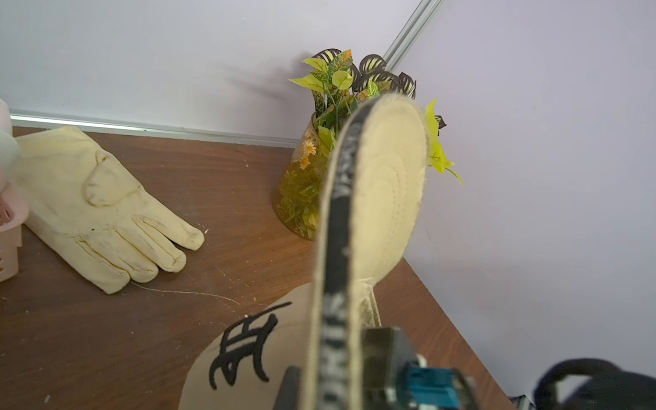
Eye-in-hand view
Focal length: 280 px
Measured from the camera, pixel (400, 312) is 0.554 m away.
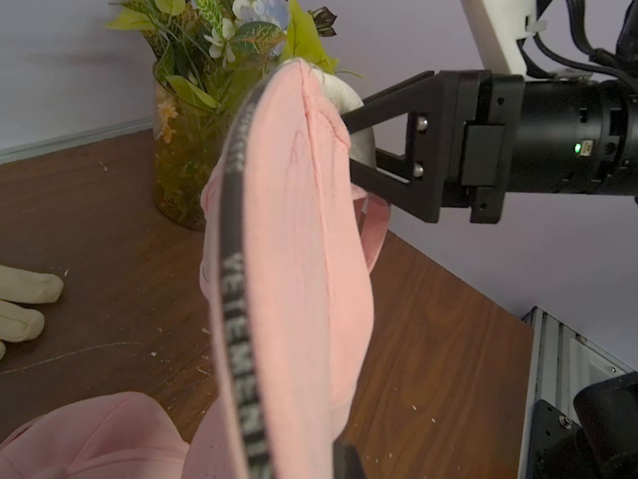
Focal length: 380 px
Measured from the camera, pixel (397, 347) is 0.492 m away.
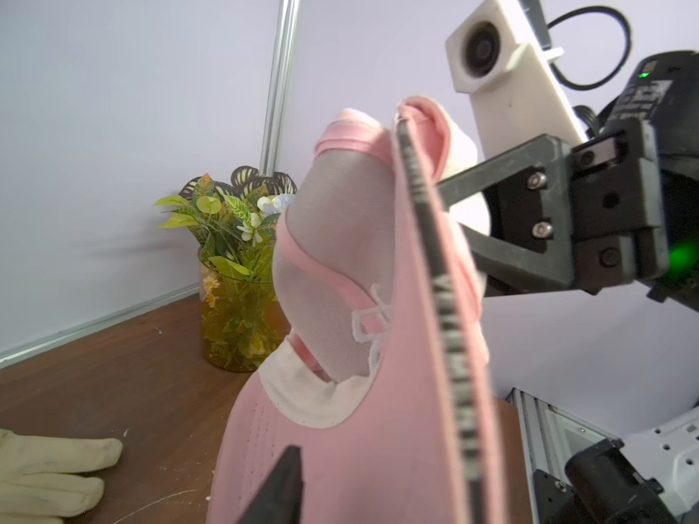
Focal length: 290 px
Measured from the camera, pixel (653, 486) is 0.280 m away.
